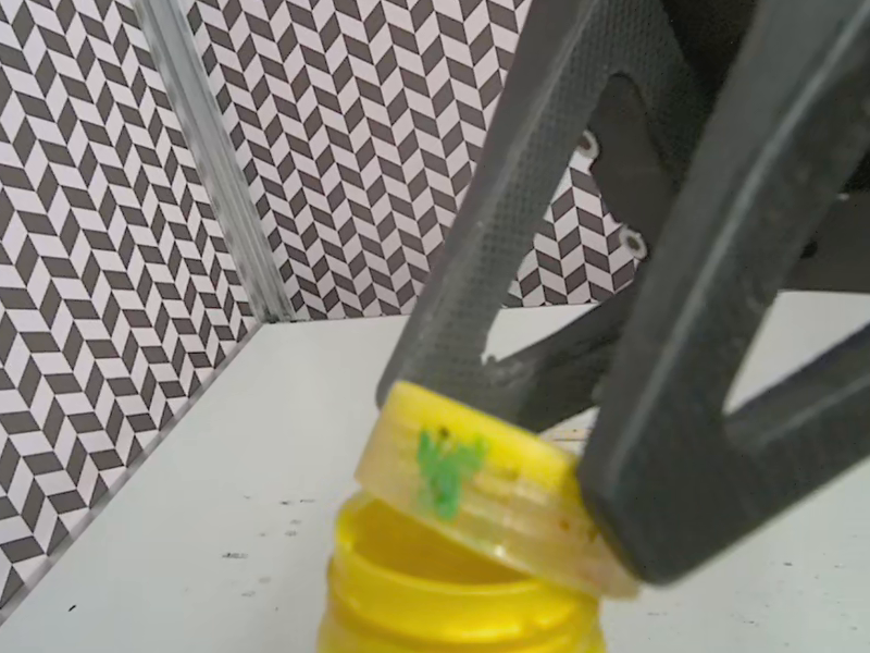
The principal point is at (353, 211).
Input: Estimate the offset from the camera to the yellow lid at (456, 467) in centimeters, expressed along x right, y up, z forward.
Output: (0.3, -1.9, 7.4)
